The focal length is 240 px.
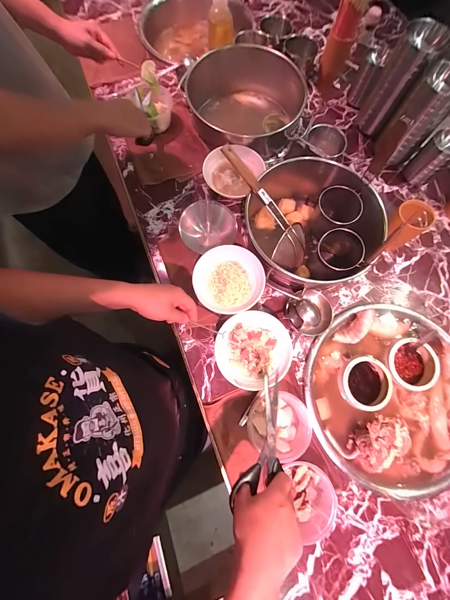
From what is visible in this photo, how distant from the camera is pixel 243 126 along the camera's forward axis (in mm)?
933

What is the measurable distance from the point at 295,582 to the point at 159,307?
2.083ft

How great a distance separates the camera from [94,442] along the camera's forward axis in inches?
10.04

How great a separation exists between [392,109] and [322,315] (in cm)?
67.4

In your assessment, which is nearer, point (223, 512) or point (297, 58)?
point (297, 58)

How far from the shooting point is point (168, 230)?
0.682 m

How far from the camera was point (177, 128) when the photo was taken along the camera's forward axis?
0.742 m

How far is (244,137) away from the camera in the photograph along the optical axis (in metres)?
0.674

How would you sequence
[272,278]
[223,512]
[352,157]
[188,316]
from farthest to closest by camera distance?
[223,512] → [352,157] → [272,278] → [188,316]

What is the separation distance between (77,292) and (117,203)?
1065mm

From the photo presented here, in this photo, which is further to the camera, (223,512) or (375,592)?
(223,512)

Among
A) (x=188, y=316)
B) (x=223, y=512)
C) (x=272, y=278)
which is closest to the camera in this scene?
(x=188, y=316)

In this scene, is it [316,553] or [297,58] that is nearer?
[316,553]

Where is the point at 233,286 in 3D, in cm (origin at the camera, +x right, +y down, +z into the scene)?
(2.3, -3.5, 60.0)

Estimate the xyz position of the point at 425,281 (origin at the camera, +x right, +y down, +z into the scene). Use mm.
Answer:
(577, -53, 669)

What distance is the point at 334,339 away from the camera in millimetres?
625

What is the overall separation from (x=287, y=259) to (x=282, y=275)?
74mm

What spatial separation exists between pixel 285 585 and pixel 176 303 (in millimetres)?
632

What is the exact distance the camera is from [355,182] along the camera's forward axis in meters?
0.640

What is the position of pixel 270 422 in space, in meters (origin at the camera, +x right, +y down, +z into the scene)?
(0.082, 0.215, 0.424)

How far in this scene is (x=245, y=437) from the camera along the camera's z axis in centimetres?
56.9

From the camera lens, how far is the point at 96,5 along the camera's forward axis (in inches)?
31.63

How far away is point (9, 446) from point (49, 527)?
0.225 feet
